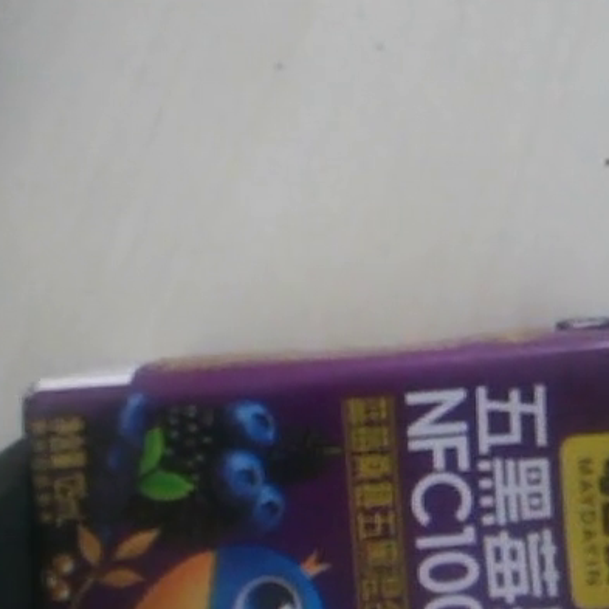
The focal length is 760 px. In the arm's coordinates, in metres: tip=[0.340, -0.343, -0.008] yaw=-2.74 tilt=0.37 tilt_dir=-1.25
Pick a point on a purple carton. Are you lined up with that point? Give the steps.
Purple carton: at (445, 529)
Where the gripper would land: (382, 524)
Offset right in the image ≈ 0.006 m
Offset up in the image ≈ 0.008 m
Image right, in the arm's axes = (cos(yaw), sin(yaw)) = (cos(-2.74), sin(-2.74)) = (-0.920, -0.391)
Image up, in the arm's axes = (-sin(yaw), cos(yaw)) = (0.391, -0.920)
Move = offset right · image right + offset up · image up = 0.006 · (-0.920, -0.391) + 0.008 · (0.391, -0.920) = (-0.002, -0.010) m
Goal = tip + move = (0.340, -0.343) + (-0.002, -0.010) = (0.338, -0.353) m
Length of the move = √((-0.002)² + (-0.010)²) = 0.010 m
Lined up (within 0.02 m)? 0.010 < 0.02, so yes
